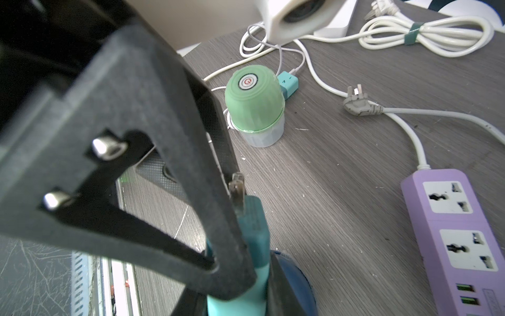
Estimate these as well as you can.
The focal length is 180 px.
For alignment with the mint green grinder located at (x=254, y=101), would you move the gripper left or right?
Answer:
right
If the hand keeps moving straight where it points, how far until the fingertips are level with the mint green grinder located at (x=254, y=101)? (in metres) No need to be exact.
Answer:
0.18
